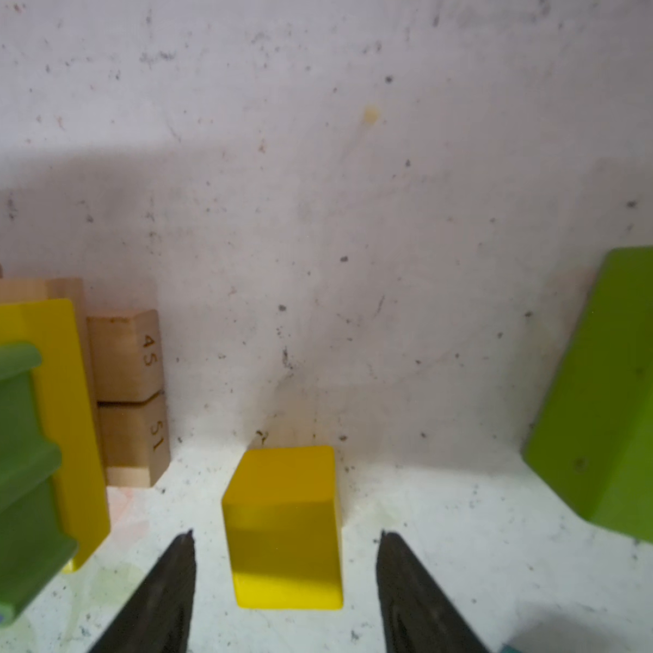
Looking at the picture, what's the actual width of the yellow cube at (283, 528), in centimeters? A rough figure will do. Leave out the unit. 3
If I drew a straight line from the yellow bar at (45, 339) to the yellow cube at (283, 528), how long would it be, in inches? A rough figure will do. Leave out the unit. 3
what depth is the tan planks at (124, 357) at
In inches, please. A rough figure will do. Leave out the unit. 4
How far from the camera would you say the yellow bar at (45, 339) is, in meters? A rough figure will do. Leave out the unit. 0.08
